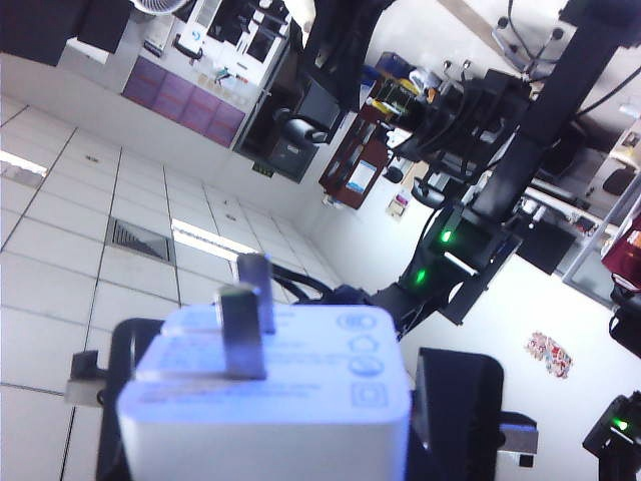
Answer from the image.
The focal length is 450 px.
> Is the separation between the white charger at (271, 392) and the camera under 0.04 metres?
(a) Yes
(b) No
b
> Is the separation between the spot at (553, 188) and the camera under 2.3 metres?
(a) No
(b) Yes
a
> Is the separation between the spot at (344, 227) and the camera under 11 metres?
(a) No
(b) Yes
b
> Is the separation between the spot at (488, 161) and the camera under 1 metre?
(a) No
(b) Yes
a
